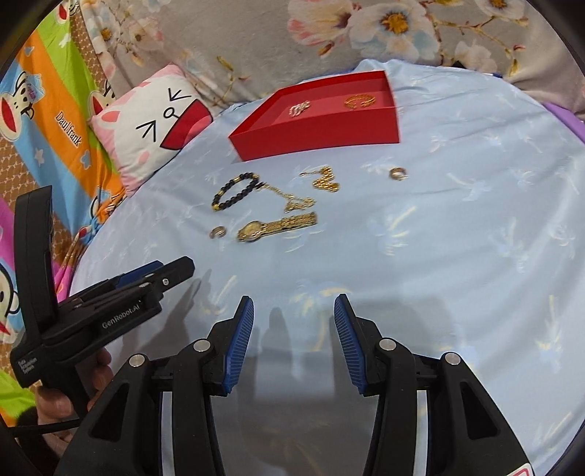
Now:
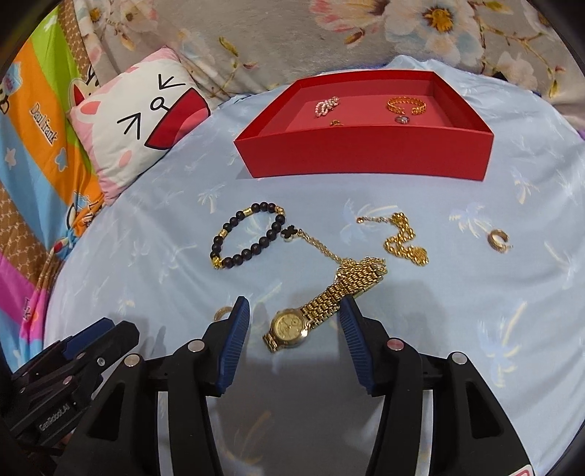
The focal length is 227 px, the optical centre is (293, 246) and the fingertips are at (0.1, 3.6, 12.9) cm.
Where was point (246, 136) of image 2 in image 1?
[238, 132]
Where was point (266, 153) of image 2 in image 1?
[253, 143]
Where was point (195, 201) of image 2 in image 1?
[203, 180]
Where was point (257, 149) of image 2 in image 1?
[246, 140]
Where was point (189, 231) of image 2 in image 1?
[198, 196]
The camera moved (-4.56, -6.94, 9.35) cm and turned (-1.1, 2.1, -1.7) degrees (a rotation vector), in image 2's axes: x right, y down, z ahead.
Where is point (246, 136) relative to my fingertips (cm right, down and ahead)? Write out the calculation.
Match in image 1: (238, 132)
Lens distortion: too large to triangulate
Depth by eye ≈ 22.1 cm
Right of the camera ≈ -5.1 cm
Down from the camera ≈ -11.9 cm
Offset = (right, down, depth) − fingertips = (-5.1, -11.9, 22.1) − (0.1, 3.6, 12.9) = (-5.2, -15.5, 9.2) cm
Would closing now pinch that exact spot? no
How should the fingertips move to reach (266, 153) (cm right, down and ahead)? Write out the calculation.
Match in image 1: (253, 143)
Lens distortion: too large to triangulate
Depth by eye ≈ 20.6 cm
Right of the camera ≈ -2.7 cm
Down from the camera ≈ -9.0 cm
Offset = (right, down, depth) − fingertips = (-2.7, -9.0, 20.6) − (0.1, 3.6, 12.9) = (-2.8, -12.6, 7.7) cm
Would closing now pinch that exact spot? no
